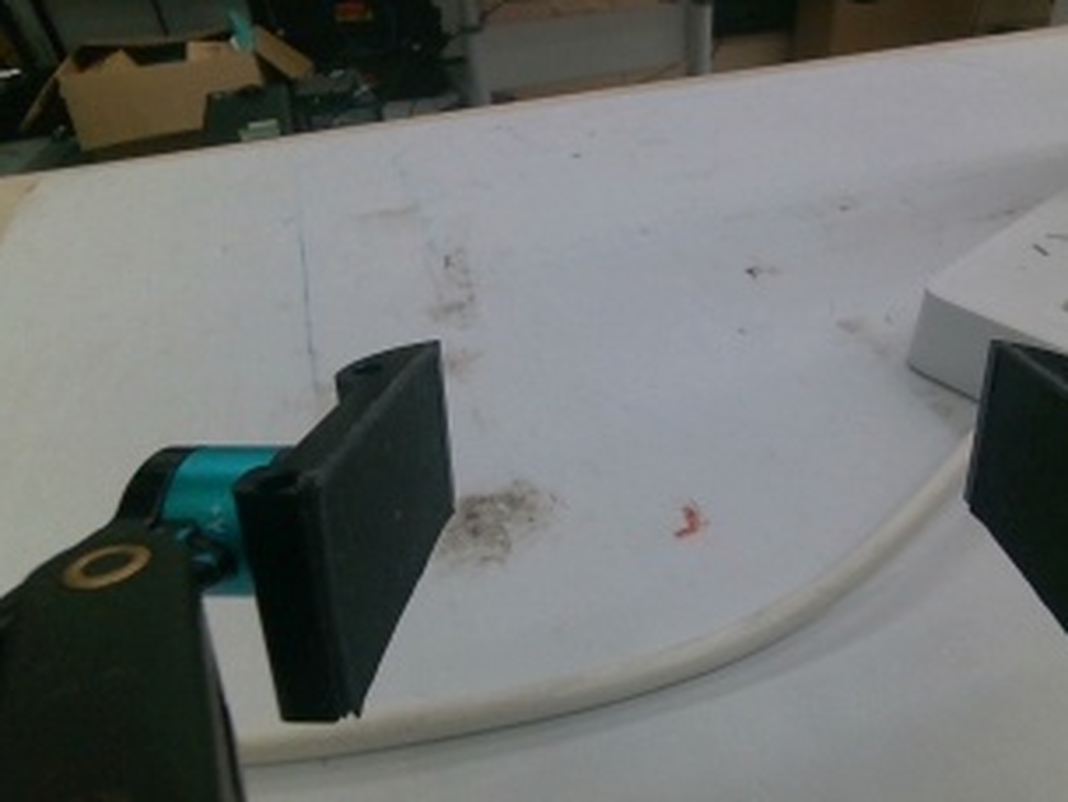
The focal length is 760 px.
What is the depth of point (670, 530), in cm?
20.0
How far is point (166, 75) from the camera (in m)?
1.961
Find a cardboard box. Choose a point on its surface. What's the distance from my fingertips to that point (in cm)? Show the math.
Where the fingertips would meet: pixel (713, 423), depth: about 11.2 cm
Cardboard box: pixel (873, 5), depth: about 247.3 cm
Ahead = object depth - fingertip depth = 247.3 - 11.2 = 236.1 cm
Right of the fingertips: about 75.1 cm
Down from the fingertips: about -123.1 cm
Total distance = sqrt(ahead^2 + right^2 + down^2) = sqrt(236.1^2 + 75.1^2 + (-123.1)^2) = 276.7 cm
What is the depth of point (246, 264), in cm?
32.2
